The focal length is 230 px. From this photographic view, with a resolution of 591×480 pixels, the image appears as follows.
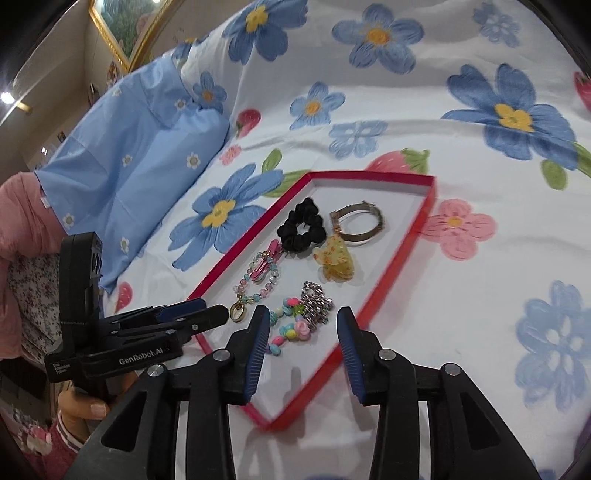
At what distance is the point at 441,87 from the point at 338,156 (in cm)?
26.2

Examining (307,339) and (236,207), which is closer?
(307,339)

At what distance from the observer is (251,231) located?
319mm

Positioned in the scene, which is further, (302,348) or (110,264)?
(110,264)

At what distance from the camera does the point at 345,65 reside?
13.60 inches

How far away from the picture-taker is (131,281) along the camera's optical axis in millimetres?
435

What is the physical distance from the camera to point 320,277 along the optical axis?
234 millimetres

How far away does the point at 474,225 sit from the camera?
175 millimetres

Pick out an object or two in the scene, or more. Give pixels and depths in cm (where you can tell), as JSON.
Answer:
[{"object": "red-rimmed tray", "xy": [395, 266], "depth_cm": 17.7}, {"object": "watch", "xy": [360, 225], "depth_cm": 25.6}, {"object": "black scrunchie", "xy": [301, 227], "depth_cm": 29.7}, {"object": "pastel bead bracelet", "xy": [258, 280]}, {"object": "gold ring", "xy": [237, 313]}, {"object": "chain", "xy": [316, 302]}]

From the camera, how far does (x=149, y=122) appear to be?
0.599 m

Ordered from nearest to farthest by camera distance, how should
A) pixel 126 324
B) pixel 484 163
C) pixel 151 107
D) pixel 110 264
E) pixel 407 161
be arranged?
pixel 126 324
pixel 484 163
pixel 407 161
pixel 110 264
pixel 151 107

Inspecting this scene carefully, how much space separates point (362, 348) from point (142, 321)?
0.688 ft

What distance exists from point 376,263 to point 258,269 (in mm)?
142

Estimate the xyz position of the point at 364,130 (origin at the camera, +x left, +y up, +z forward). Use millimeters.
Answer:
(-112, 216, 348)

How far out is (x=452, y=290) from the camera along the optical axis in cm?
15.6

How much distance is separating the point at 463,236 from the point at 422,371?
6.46 inches

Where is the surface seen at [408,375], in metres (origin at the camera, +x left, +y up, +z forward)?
(-0.038, -0.042, 0.065)

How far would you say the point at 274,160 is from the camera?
1.499 feet
